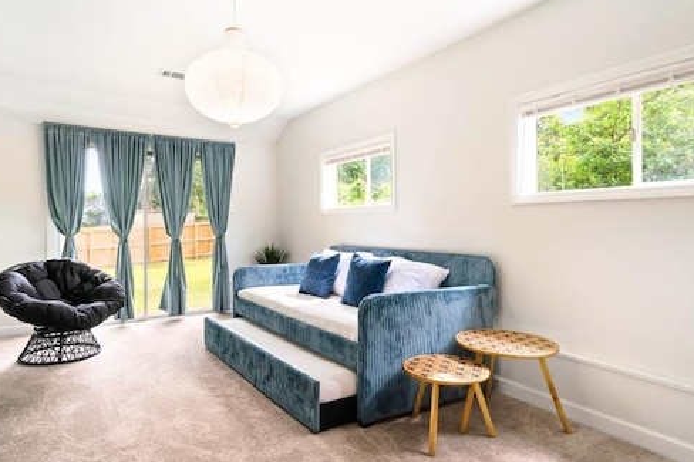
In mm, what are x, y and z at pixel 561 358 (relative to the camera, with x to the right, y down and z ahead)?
(1320, 794, 2734)

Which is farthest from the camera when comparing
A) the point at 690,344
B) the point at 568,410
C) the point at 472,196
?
the point at 472,196

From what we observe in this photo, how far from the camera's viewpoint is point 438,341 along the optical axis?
2742mm

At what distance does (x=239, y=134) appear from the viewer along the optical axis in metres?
5.72

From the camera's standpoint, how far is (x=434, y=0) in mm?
2728

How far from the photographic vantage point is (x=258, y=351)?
2.96 m

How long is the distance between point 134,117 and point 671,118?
16.6ft

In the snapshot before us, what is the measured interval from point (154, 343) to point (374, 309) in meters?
2.74

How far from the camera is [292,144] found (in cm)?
580

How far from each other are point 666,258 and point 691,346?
442mm

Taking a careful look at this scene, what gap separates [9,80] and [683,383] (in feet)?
19.3

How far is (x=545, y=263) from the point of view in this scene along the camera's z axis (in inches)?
111

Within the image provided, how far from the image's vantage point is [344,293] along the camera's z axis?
3.43 metres

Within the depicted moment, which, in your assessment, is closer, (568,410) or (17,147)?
(568,410)

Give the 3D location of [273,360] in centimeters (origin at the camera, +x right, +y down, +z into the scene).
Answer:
(-49, 85, 276)

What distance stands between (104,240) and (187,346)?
1.85 meters

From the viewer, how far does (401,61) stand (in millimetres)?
3756

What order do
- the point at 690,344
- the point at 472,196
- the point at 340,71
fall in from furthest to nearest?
the point at 340,71
the point at 472,196
the point at 690,344

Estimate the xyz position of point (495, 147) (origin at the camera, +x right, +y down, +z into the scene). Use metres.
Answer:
(1.06, -0.61, 3.11)

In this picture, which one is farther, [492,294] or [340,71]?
[340,71]

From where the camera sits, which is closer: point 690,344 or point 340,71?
point 690,344

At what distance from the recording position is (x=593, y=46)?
2566 mm

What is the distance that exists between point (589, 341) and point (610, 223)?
0.71m
